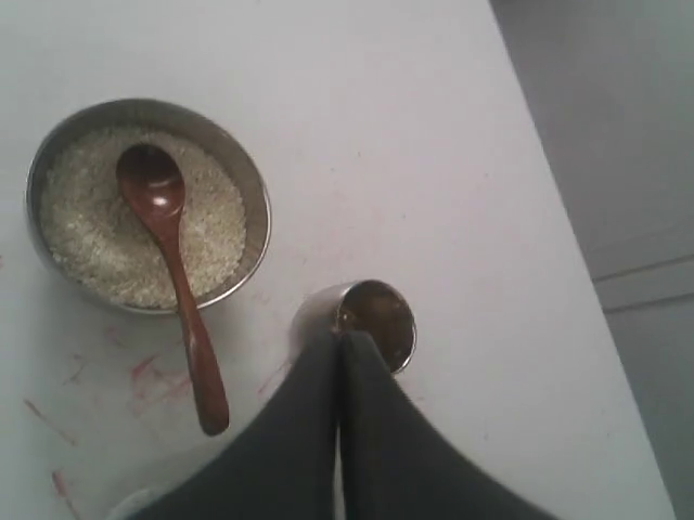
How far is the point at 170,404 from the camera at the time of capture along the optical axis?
0.35m

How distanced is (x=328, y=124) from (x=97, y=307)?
0.27 meters

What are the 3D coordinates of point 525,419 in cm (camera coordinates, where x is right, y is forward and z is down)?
(17.2, 51.6, 17.6)

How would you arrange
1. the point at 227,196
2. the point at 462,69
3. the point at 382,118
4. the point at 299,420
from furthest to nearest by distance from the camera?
1. the point at 462,69
2. the point at 382,118
3. the point at 227,196
4. the point at 299,420

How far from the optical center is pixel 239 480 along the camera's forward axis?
64 mm

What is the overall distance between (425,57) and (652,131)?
1.359 feet

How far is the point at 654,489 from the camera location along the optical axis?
1.914 ft

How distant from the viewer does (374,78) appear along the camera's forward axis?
576mm

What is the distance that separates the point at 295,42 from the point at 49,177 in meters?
0.30

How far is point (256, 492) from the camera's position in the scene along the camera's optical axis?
6.1cm

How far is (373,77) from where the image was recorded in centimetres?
57.5

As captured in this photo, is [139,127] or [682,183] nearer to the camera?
[139,127]

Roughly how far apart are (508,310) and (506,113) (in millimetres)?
275

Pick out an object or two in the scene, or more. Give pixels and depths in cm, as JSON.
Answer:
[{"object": "rice", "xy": [92, 232], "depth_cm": 31.8}, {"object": "cup", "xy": [380, 314], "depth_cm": 40.6}]

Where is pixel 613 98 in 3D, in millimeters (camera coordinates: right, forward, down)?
(426, 859, -221)

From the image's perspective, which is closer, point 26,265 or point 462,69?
point 26,265

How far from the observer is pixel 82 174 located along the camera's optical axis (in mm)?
324

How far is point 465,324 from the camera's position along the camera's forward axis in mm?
518
